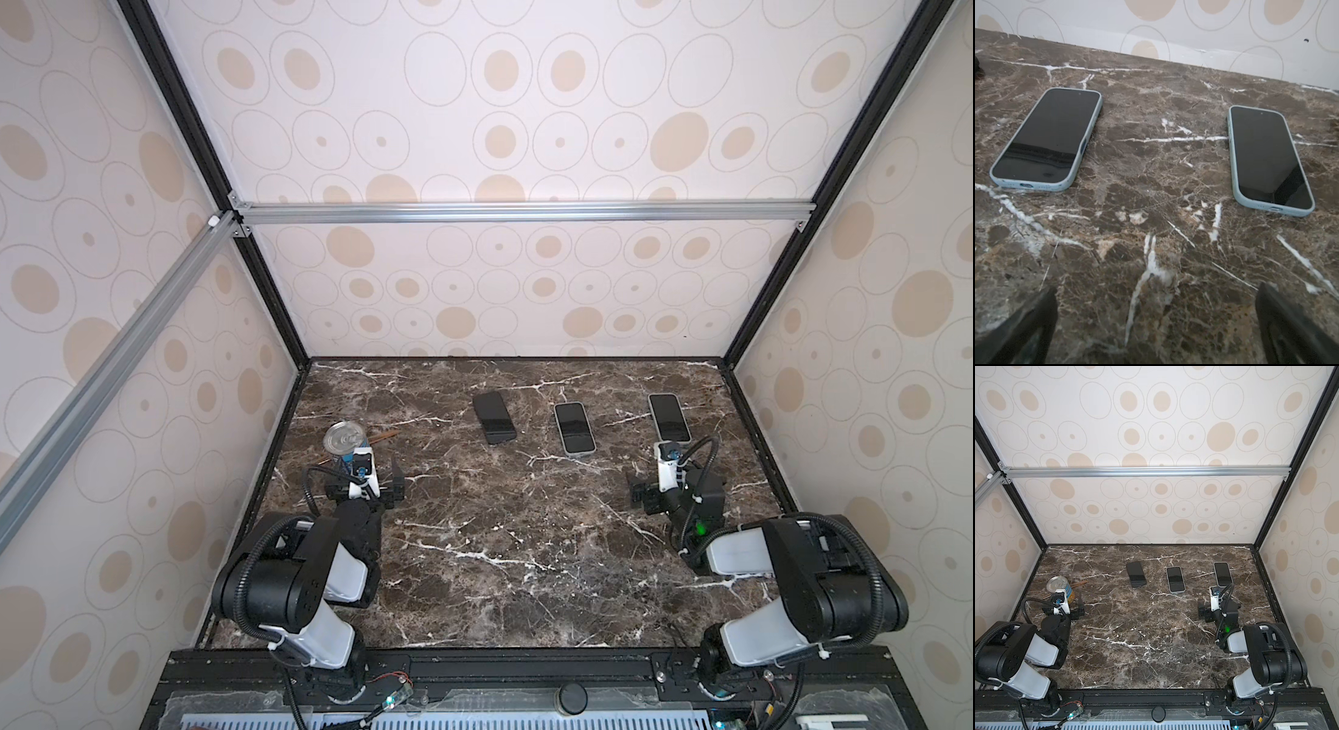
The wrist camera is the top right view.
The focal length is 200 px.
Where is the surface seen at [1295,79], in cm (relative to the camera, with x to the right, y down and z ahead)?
(26.9, -18.7, 39.5)

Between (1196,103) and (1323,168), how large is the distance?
0.573 ft

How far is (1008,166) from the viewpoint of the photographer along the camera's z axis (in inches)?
7.44

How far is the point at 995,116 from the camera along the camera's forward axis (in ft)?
0.81

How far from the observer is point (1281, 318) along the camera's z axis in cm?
7.3

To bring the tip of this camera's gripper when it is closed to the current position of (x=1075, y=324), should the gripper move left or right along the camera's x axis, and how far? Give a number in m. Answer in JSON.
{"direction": "left", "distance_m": 0.051}

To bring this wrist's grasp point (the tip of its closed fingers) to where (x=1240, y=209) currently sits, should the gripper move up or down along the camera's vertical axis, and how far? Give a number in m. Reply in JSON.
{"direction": "up", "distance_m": 0.025}

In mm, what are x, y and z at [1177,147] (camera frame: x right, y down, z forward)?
(24, -38, 239)

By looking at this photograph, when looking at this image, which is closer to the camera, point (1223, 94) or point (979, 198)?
point (979, 198)

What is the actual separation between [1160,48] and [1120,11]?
0.303ft

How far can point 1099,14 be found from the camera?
38.1cm

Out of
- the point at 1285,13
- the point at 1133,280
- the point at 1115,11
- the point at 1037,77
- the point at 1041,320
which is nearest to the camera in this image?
the point at 1041,320

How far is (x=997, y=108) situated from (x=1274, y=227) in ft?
1.12

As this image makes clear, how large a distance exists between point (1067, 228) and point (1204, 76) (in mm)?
316

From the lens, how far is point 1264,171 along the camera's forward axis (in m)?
0.21

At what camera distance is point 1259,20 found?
0.34m

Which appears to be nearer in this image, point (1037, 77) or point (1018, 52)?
point (1037, 77)

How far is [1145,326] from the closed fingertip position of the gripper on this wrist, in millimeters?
55

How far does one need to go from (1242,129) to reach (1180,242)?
0.523 feet

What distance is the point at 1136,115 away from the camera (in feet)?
0.88

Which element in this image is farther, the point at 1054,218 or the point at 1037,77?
the point at 1037,77

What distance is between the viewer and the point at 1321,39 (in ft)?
1.14

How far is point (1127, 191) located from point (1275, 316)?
14.3 cm

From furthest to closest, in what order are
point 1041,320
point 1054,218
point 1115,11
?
point 1115,11 > point 1054,218 > point 1041,320

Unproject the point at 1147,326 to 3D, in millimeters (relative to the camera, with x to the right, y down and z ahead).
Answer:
(-6, 88, 133)

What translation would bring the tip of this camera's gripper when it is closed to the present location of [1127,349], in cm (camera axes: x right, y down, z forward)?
(-1.7, 4.6, 3.0)

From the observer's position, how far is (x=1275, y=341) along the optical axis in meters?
0.08
